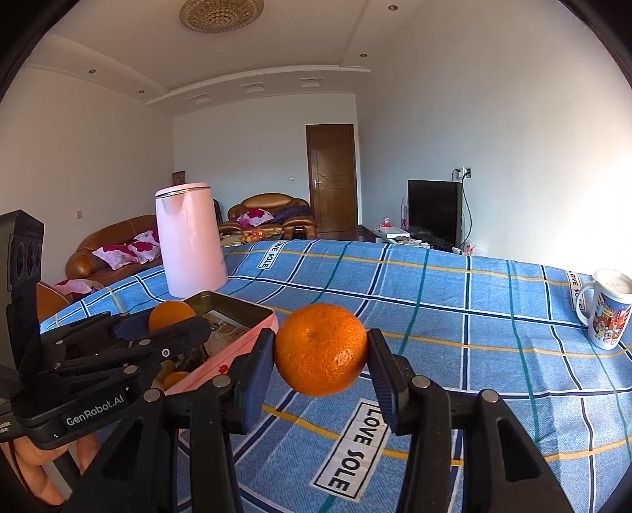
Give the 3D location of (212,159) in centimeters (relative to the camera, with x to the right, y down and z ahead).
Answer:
(-194.2, -204.4, 377.9)

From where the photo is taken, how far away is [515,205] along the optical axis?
0.991 metres

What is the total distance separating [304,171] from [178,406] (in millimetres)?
4460

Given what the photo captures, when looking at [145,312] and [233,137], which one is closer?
[145,312]

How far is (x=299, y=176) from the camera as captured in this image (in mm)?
4126

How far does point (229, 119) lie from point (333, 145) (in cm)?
200.8

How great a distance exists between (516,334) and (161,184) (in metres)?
4.641

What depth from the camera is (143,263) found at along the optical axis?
195.6cm

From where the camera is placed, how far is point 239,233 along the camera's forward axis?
3268 mm

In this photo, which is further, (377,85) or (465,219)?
(377,85)

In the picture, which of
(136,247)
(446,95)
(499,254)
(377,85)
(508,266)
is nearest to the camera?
(508,266)

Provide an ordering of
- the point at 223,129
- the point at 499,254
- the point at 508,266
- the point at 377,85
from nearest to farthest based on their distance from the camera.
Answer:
the point at 508,266
the point at 499,254
the point at 377,85
the point at 223,129

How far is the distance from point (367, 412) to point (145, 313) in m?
0.198

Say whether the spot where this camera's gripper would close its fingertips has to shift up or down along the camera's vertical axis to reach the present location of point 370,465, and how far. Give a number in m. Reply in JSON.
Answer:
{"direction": "down", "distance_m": 0.105}

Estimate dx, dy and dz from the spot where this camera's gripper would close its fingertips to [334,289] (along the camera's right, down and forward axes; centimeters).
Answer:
(2.5, -0.6, 27.5)

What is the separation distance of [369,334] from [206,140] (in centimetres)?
476.9

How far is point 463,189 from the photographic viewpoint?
1.458 m

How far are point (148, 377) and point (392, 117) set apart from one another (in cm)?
315.2

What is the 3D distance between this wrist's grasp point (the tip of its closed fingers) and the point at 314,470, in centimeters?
10.7

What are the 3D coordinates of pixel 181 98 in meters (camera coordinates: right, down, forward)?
(-2.315, -2.921, 2.807)

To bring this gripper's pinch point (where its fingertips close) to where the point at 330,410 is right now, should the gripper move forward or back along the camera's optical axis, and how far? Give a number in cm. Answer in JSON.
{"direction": "forward", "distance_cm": 5.8}

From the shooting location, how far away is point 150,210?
10.207 ft

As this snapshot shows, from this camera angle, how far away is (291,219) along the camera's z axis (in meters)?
3.435

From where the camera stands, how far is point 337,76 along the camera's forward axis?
2.931 meters

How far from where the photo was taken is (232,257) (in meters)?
0.567

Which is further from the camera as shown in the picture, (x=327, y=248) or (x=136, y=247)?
(x=136, y=247)

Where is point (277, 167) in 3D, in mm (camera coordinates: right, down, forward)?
(-731, -1849, 4006)
